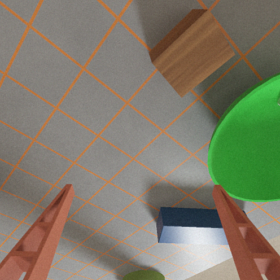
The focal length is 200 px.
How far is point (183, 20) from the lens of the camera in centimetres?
15.1

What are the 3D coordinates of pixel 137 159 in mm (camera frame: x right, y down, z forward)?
(-3, 24, 235)

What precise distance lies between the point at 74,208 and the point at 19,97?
0.543 ft

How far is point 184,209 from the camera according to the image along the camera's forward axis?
0.929ft

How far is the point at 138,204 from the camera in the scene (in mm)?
279

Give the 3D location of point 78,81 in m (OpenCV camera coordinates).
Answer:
(-0.056, -0.053, 0.183)

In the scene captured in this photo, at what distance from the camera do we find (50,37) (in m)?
0.163

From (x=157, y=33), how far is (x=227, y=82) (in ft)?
0.258

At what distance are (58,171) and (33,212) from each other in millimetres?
95

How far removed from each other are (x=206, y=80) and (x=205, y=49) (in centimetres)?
5.4

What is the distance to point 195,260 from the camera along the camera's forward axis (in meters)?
0.374

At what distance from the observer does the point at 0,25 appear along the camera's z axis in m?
0.158

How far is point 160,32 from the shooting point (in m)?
0.163

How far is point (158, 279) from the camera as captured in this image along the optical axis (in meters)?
0.383

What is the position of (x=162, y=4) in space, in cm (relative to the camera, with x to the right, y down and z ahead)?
(1.7, -10.3, 15.3)

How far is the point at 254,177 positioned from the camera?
22.4cm

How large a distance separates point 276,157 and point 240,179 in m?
0.050

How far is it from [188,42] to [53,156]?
0.184 m

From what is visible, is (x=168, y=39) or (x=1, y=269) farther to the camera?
(x=168, y=39)
